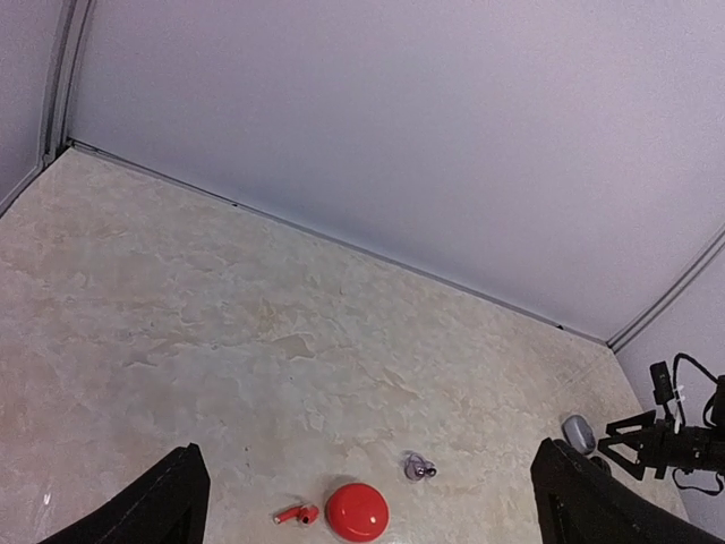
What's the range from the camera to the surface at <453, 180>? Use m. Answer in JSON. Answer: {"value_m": 0.541}
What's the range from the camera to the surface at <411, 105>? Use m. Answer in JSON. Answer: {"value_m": 0.464}
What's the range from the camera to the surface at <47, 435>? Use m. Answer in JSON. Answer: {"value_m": 0.197}
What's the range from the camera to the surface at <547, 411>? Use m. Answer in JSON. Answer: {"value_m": 0.509}
